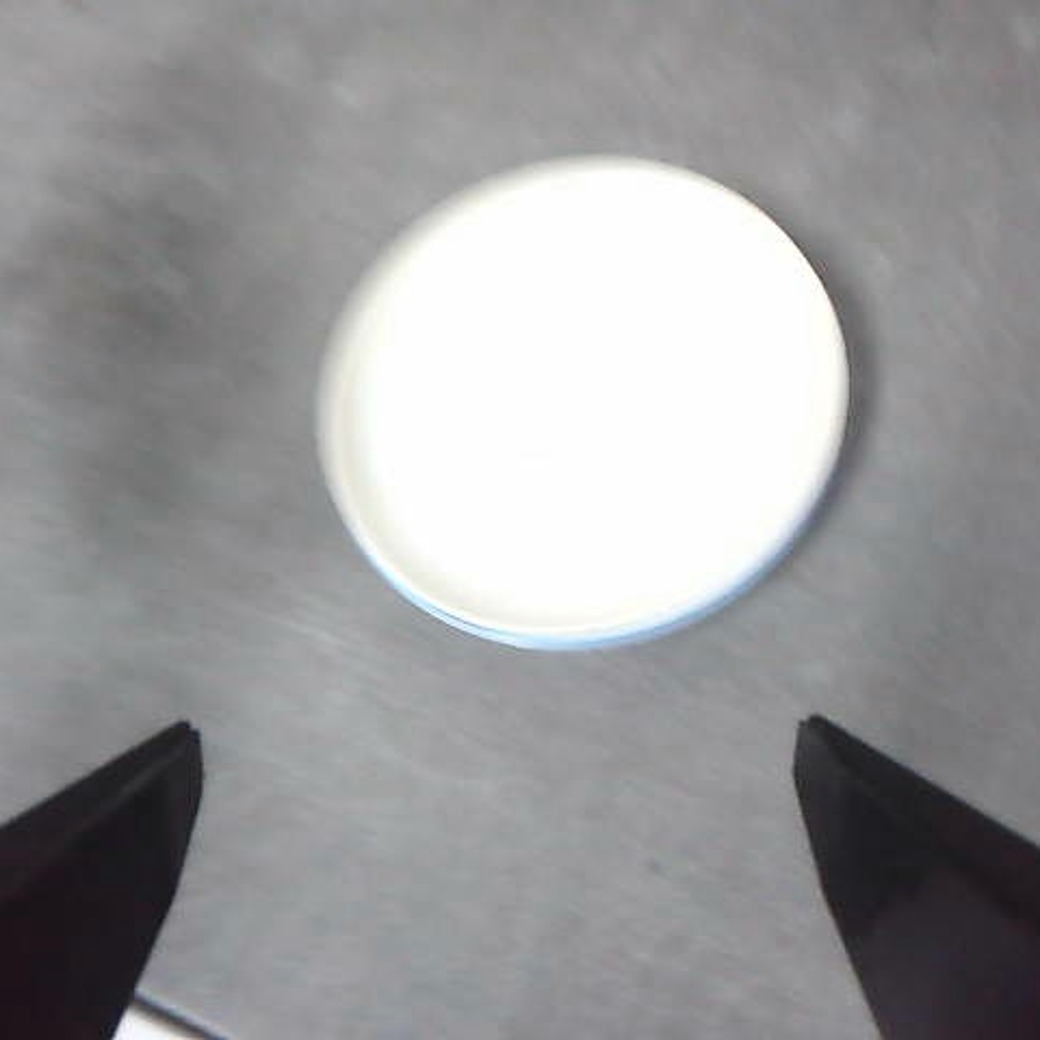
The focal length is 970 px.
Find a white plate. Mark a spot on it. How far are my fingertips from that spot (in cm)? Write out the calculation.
Where the fingertips would meet: at (505, 751), depth ≈ 12.3 cm
White plate: at (583, 399), depth ≈ 40.8 cm
Ahead = object depth − fingertip depth = 40.8 − 12.3 = 28.5 cm
Right of the fingertips ≈ 3.5 cm
Down from the fingertips ≈ -7.9 cm
Distance = √(ahead² + right² + down²) = √(28.5² + 3.5² + (-7.9)²) = 29.8 cm
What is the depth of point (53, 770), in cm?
40.5
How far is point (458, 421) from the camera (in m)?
0.413
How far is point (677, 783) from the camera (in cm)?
34.7
